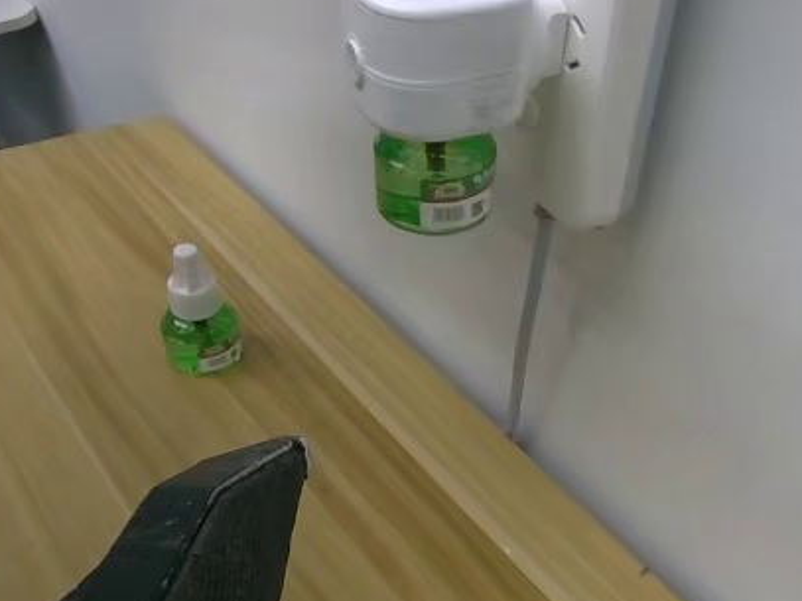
Width of the spare bottle at (196, 320) please. I need it in centimetres. Roughly 3.8 centimeters.
How far does the spare bottle at (196, 320) lie from the point of view of this shot? I need it in centimetres. Roughly 45.2 centimeters.
